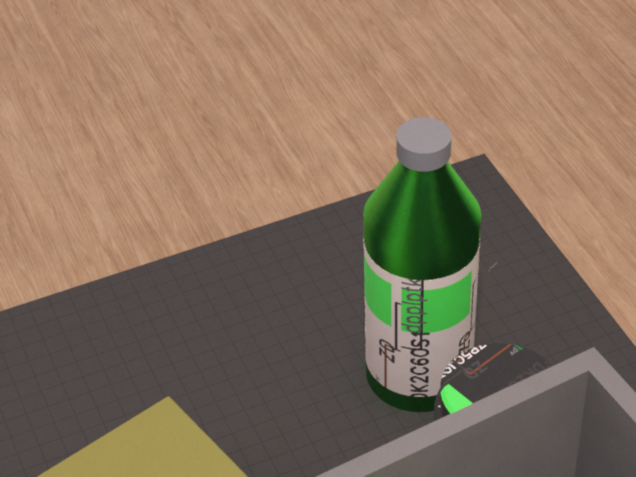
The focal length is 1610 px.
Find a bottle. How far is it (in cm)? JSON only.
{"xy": [419, 269], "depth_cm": 90.4}
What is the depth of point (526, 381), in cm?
72.2
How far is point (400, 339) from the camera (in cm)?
94.9
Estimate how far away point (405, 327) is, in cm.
94.1
